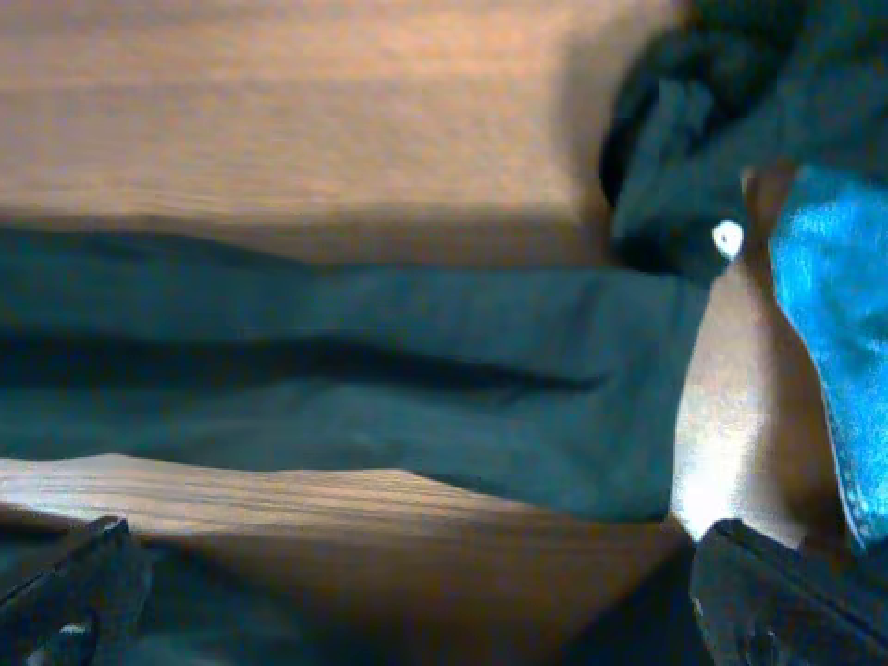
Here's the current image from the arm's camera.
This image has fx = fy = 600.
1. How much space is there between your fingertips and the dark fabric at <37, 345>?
13.4 in
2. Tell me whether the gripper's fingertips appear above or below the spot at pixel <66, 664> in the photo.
above
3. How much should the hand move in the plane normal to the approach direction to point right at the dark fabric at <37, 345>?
left 8.8 in, then down 3.2 in
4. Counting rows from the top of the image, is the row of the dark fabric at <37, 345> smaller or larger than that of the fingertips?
smaller
